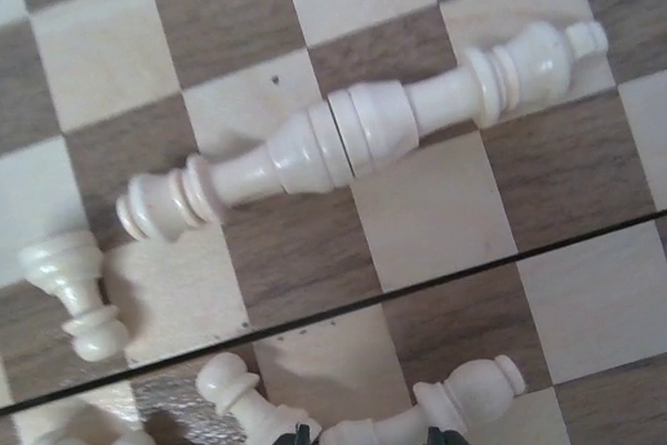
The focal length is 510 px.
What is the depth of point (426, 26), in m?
0.11
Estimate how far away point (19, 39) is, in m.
0.12
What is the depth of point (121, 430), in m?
0.12
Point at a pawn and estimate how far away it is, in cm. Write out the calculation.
Position in the image: (63, 265)
Endpoints: (52, 237), (101, 359)
Size in pixels = sqrt((101 - 52)**2 + (359 - 237)**2) = 131 px
Physical size ~ 2.8 cm
Depth = focal length * physical size / size in pixels = 510 * 2.8 / 131 = 10.9 cm
